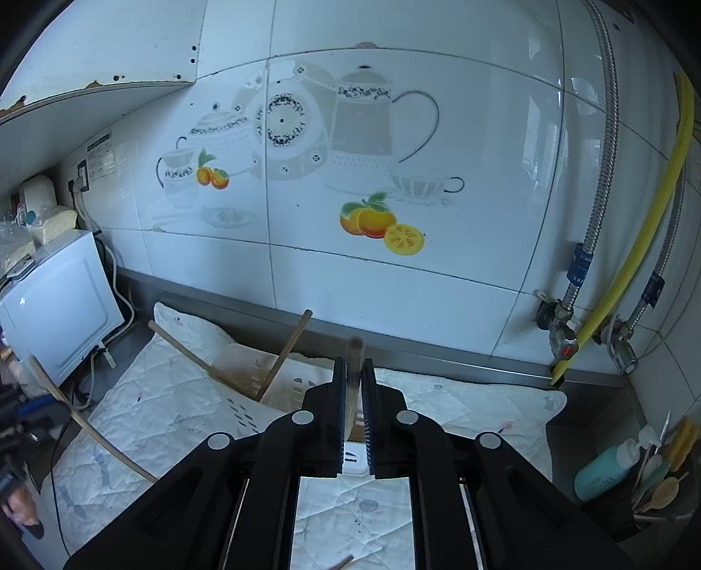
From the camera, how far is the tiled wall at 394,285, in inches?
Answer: 13.1 in
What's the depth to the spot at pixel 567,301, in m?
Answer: 0.237 m
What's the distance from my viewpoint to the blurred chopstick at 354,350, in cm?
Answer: 13.1 cm
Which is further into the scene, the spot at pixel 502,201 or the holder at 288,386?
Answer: the holder at 288,386
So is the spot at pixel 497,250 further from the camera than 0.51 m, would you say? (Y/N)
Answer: N
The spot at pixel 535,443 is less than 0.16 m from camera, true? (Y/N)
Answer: N
